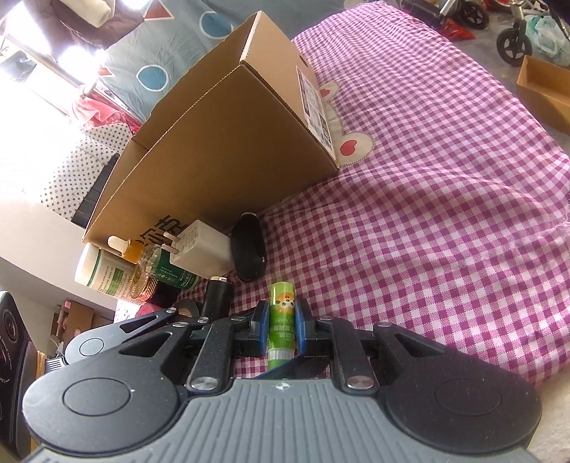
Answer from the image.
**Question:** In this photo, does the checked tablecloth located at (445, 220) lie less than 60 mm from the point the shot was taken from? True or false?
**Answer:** false

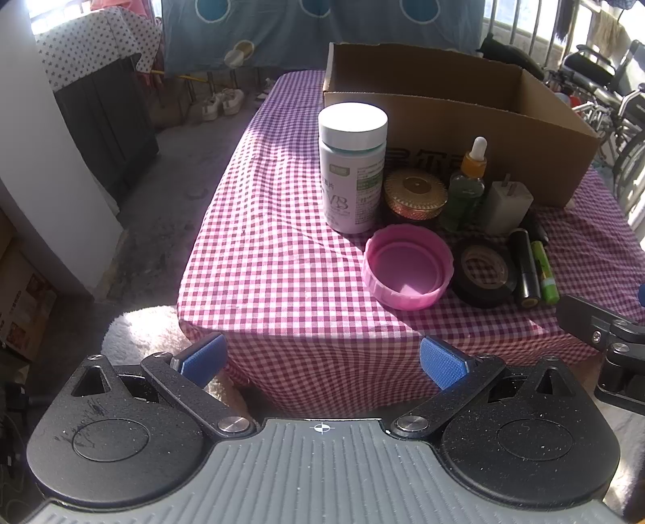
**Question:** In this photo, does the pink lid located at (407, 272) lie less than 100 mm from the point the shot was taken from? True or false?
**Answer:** false

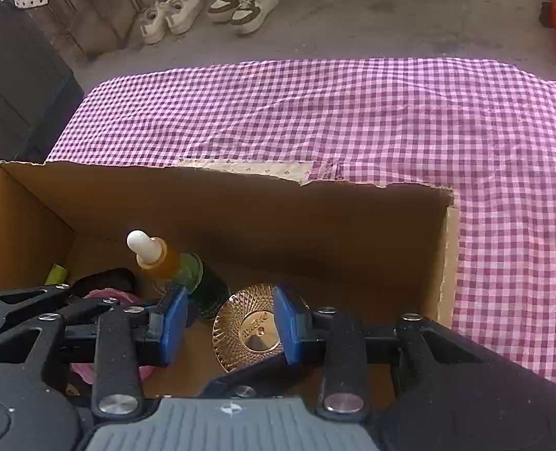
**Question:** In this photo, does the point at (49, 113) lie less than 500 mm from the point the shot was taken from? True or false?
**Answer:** false

